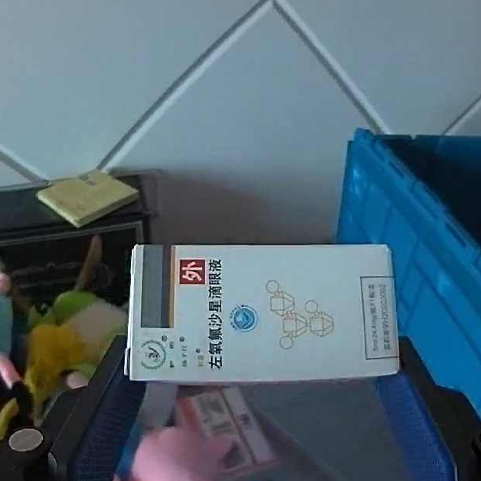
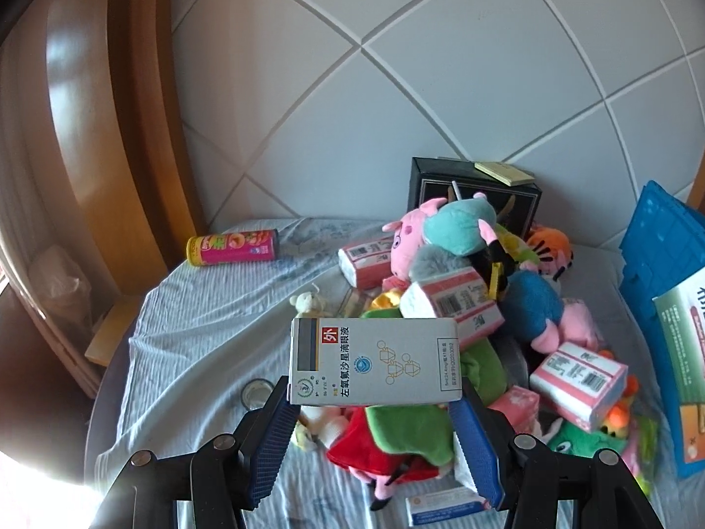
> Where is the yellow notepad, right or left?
right
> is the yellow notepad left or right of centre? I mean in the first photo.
left
